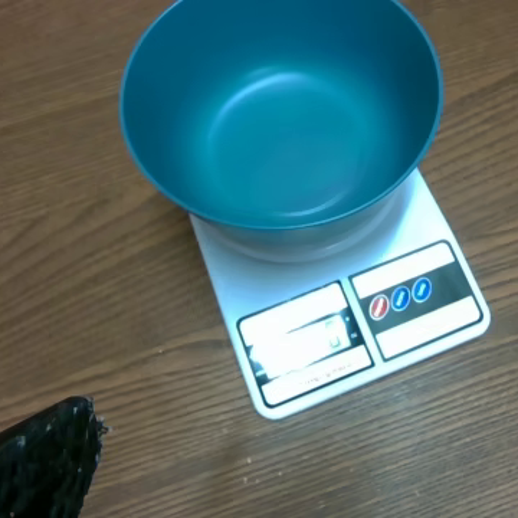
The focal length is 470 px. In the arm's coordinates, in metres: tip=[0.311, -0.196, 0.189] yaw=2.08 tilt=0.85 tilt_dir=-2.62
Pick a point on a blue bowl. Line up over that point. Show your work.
Blue bowl: pixel (282, 117)
Spot straight below the gripper: (327, 442)
Offset right in the image ≈ -0.032 m
Offset up in the image ≈ 0.198 m
Image right, in the arm's axes = (cos(yaw), sin(yaw)) = (cos(2.08), sin(2.08)) = (-0.487, 0.873)
Image up, in the arm's axes = (-sin(yaw), cos(yaw)) = (-0.873, -0.487)
Move = offset right * image right + offset up * image up = -0.032 * (-0.487, 0.873) + 0.198 * (-0.873, -0.487) = (-0.157, -0.124) m
Target = tip + move = (0.311, -0.196) + (-0.157, -0.124) = (0.154, -0.320) m
Length of the move = sqrt((-0.157)^2 + (-0.124)^2) = 0.200 m
Lined up before moving (within 0.02 m)? 0.200 >= 0.02, so no
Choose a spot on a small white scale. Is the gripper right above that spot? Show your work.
Small white scale: pixel (354, 324)
Spot straight below the gripper: (327, 442)
Offset right in the image ≈ 0.015 m
Offset up in the image ≈ 0.066 m
Image right, in the arm's axes = (cos(yaw), sin(yaw)) = (cos(2.08), sin(2.08)) = (-0.487, 0.873)
Image up, in the arm's axes = (-sin(yaw), cos(yaw)) = (-0.873, -0.487)
Move = offset right * image right + offset up * image up = 0.015 * (-0.487, 0.873) + 0.066 * (-0.873, -0.487) = (-0.065, -0.019) m
Target = tip + move = (0.311, -0.196) + (-0.065, -0.019) = (0.246, -0.215) m
Length of the move = sqrt((-0.065)^2 + (-0.019)^2) = 0.068 m
Lined up (within 0.02 m)? 0.068 >= 0.02, so no
